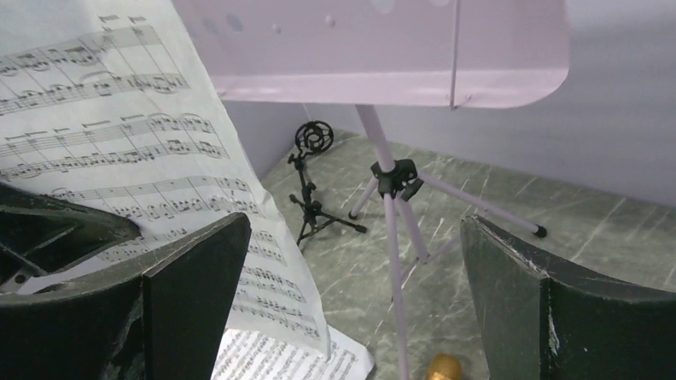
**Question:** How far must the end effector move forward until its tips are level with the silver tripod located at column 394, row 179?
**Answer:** about 21.8 centimetres

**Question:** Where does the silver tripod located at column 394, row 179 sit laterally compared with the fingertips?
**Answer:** 3.8 centimetres right

